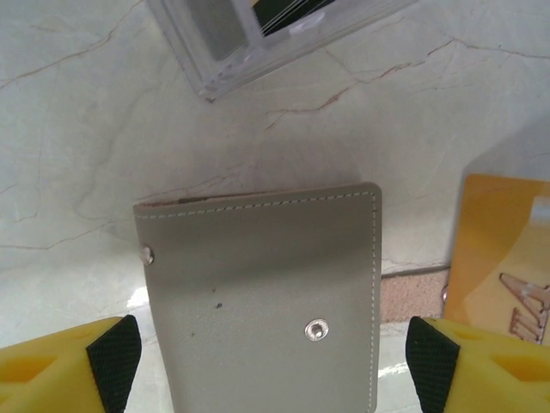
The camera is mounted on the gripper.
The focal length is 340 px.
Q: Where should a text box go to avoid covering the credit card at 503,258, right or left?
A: Left.
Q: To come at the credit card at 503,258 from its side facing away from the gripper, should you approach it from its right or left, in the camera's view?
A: Right.
